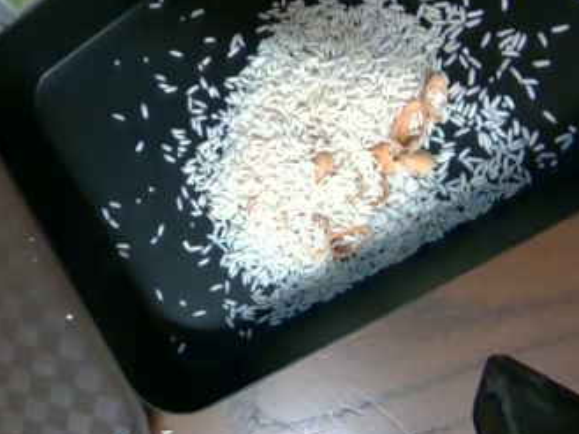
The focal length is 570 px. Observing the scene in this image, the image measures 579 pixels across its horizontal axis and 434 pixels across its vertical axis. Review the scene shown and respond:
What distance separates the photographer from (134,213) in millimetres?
271

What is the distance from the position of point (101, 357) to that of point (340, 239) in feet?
0.430

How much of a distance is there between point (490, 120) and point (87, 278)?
0.189 meters

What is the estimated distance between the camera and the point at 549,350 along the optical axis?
264 millimetres

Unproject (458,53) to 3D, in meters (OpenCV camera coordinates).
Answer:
(0.070, -0.069, 0.254)

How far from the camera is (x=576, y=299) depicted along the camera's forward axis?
0.859 feet

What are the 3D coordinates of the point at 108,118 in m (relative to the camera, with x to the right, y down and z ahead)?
(-0.089, -0.048, 0.269)

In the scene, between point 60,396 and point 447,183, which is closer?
point 447,183

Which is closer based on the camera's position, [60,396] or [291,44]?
[291,44]

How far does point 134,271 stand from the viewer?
0.897ft

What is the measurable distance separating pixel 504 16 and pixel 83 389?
10.15 inches

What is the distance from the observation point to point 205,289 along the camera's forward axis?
0.271 metres

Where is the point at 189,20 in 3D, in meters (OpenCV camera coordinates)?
(-0.047, -0.093, 0.262)

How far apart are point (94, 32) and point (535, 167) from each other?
0.677ft

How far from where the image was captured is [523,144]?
0.836ft

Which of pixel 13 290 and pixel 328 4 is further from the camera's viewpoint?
pixel 13 290

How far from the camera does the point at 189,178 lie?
26.7cm

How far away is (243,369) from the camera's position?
0.840 feet

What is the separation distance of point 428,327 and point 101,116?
0.592 feet

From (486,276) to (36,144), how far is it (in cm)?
21.5

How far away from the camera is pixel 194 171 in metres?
0.267
